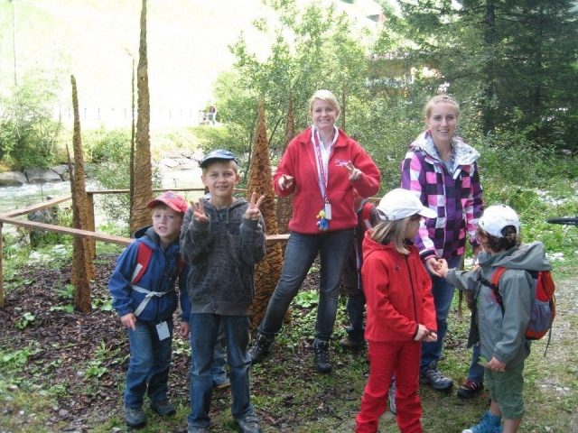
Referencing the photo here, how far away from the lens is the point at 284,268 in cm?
344

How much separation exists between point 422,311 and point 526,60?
1708 cm

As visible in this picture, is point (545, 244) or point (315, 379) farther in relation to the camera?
point (545, 244)

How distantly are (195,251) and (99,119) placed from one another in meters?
32.4

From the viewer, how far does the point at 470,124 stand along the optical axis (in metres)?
12.5

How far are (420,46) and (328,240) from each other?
53.4 feet

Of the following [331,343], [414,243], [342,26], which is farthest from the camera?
[342,26]

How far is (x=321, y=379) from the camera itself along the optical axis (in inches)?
137

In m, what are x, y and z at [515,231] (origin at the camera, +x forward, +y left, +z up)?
(2.52, -1.07, -0.07)

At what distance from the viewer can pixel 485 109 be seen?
16.8 meters

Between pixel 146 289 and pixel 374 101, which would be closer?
pixel 146 289

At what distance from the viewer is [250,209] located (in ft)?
8.50

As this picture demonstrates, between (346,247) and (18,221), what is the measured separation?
2.97 m

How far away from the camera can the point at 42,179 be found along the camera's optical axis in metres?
24.0

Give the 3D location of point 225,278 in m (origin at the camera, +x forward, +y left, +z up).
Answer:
(2.75, 0.33, -0.32)

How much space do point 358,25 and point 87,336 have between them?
21.4 meters

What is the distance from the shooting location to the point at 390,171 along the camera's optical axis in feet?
33.9

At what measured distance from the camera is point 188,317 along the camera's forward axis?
3055 mm

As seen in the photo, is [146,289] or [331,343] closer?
[146,289]

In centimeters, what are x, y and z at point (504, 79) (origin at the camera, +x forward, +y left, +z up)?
(1706, -692, 440)

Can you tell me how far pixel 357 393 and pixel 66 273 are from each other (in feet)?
13.3

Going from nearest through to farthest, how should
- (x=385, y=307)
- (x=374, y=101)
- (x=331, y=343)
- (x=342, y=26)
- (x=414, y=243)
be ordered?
(x=385, y=307) → (x=414, y=243) → (x=331, y=343) → (x=374, y=101) → (x=342, y=26)

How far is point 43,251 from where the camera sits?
760 cm
